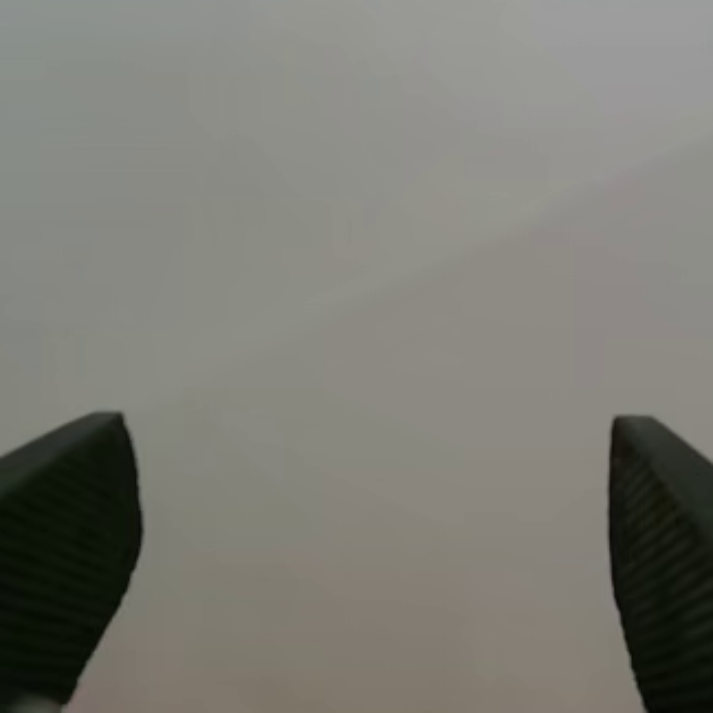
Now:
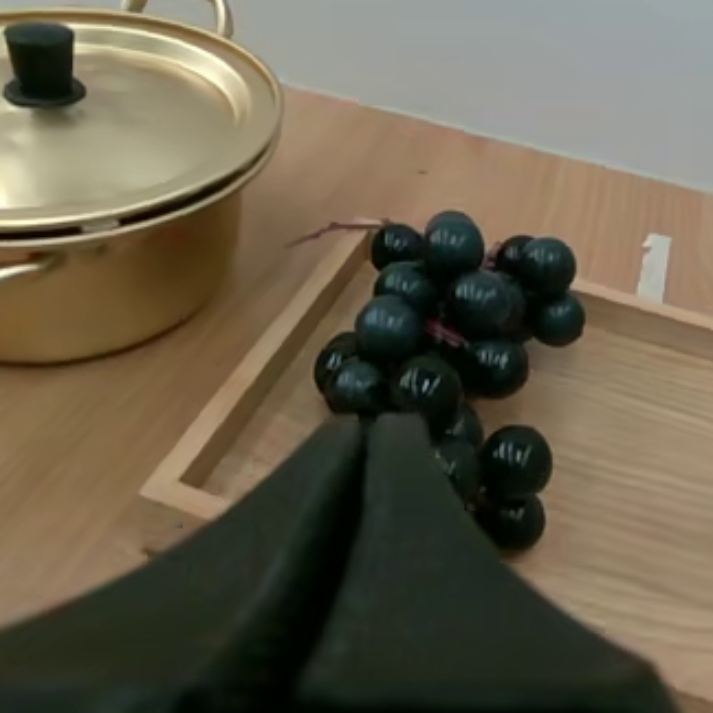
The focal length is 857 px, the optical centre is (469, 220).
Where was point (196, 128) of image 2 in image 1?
out of view
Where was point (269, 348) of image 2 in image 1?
out of view
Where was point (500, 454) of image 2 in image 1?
out of view
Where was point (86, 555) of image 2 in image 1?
out of view
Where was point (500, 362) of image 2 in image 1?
out of view
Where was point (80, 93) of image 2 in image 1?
out of view
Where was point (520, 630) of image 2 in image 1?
on the gripper
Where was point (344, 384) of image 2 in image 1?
out of view
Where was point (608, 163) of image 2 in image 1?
out of view
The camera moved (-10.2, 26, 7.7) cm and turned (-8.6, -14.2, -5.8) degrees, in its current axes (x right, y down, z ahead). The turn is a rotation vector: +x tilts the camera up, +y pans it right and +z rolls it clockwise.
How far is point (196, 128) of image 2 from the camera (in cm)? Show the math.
In image 1: out of view, so can't triangulate
Estimated depth ≈ 31.6 cm
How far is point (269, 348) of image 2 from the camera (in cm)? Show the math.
In image 1: out of view, so can't triangulate
Estimated depth ≈ 29.2 cm
